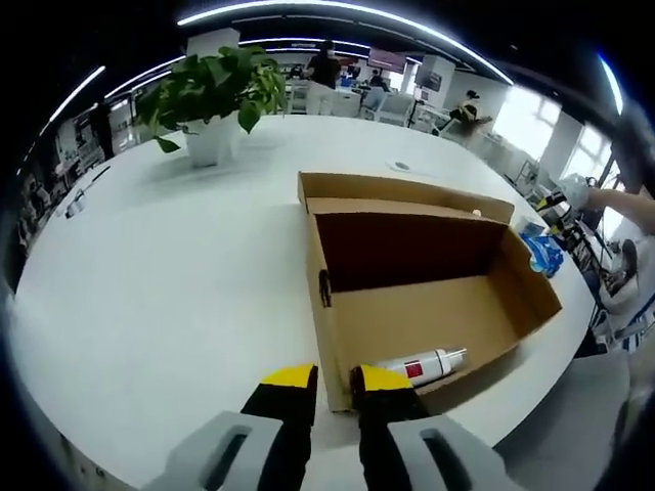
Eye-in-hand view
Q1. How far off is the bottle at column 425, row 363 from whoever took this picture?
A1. 16.9 centimetres

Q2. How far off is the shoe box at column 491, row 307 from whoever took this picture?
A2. 25.4 centimetres

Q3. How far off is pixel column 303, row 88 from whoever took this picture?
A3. 203.0 centimetres

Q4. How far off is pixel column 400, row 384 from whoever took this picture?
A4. 8.5 centimetres

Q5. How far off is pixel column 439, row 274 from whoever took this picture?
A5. 27.8 centimetres

